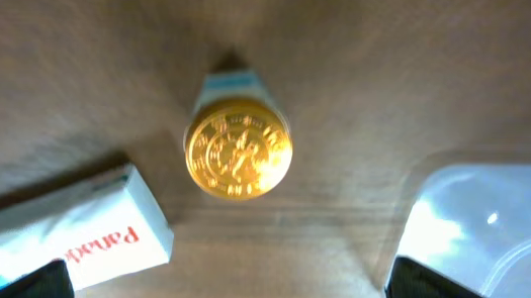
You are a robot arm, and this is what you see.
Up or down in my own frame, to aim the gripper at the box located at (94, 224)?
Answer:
In gripper coordinates, pointing straight at the box located at (94, 224) requires the gripper to move down.
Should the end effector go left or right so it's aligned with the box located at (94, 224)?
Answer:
The side of the gripper that the box located at (94, 224) is on is the left.
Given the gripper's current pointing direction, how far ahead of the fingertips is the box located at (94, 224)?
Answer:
The fingertips would draw level with the box located at (94, 224) after a forward move of 0.060m.
